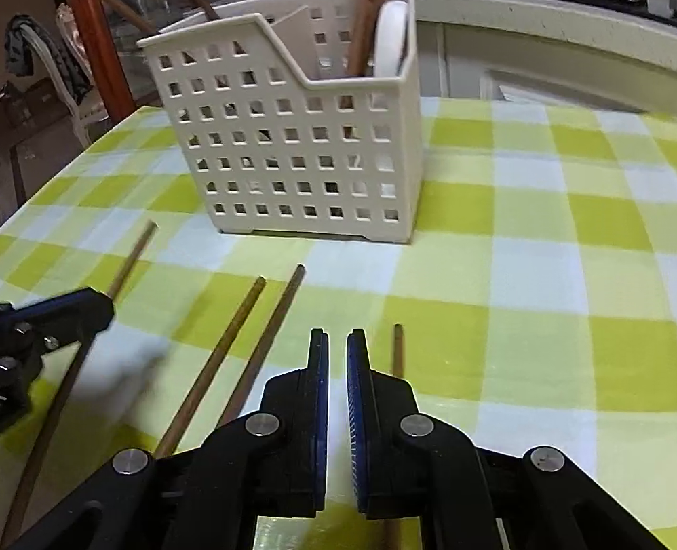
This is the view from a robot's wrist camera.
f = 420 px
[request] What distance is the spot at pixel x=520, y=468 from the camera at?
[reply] 7.0 centimetres
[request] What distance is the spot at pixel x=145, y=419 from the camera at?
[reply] 19.3 centimetres
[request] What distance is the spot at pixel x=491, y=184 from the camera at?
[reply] 29.0 centimetres
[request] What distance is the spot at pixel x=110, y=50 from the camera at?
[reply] 91.2 centimetres
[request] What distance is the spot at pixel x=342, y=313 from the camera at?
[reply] 22.7 centimetres
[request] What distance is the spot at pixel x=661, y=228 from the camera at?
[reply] 22.8 centimetres
